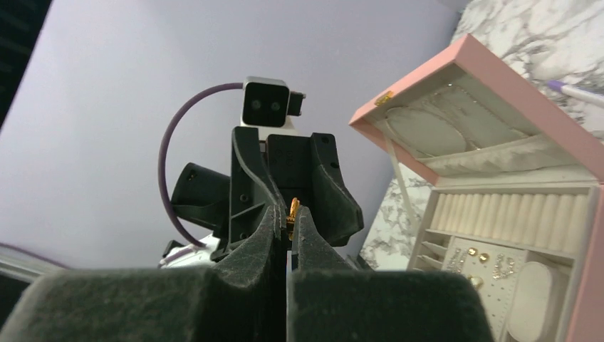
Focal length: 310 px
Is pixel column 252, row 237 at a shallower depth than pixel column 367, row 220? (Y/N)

Y.

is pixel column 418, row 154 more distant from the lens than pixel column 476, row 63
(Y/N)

Y.

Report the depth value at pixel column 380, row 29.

Roughly 81.8 cm.

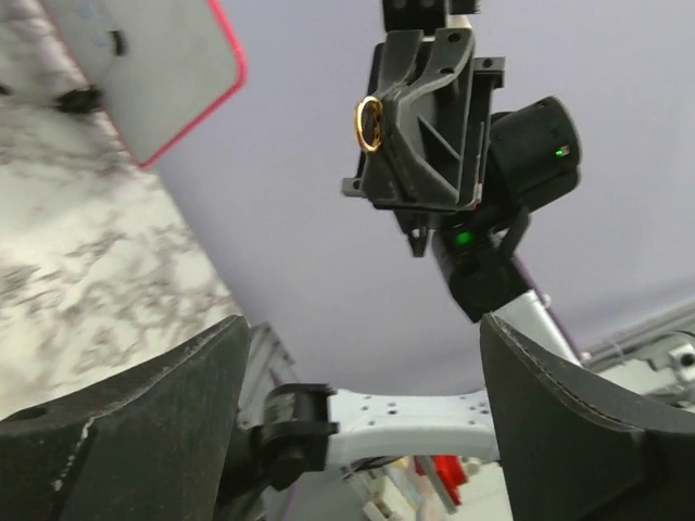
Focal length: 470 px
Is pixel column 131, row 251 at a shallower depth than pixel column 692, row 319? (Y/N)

Y.

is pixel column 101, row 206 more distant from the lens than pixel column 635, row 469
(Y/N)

Y.

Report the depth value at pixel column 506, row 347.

Roughly 11.5 cm.

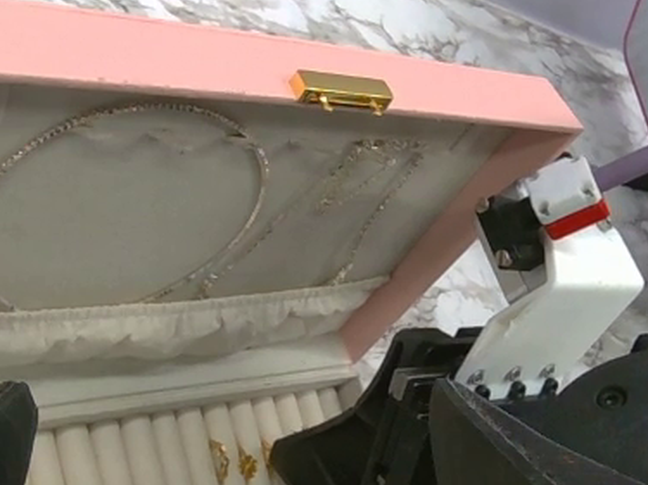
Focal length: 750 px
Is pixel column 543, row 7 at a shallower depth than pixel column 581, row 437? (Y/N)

N.

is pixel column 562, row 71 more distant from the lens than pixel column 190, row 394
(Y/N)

Y.

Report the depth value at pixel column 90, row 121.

Roughly 20.5 cm.

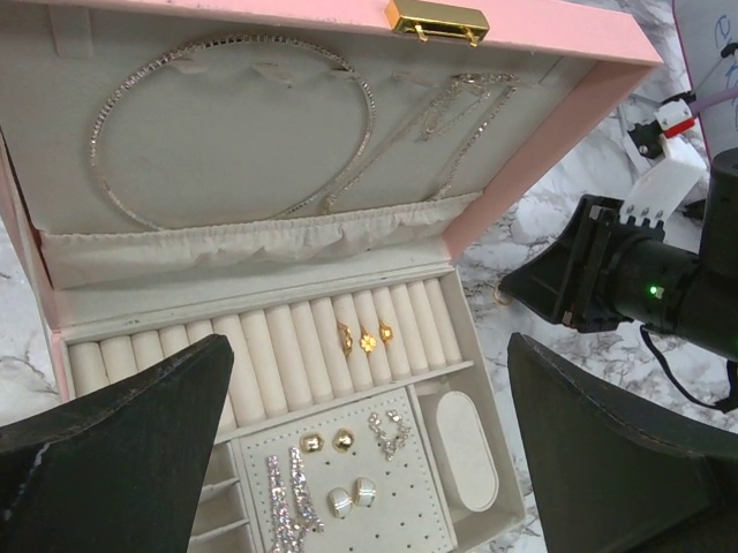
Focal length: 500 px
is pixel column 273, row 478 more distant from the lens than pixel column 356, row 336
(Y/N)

N.

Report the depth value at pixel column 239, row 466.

Roughly 24.5 cm.

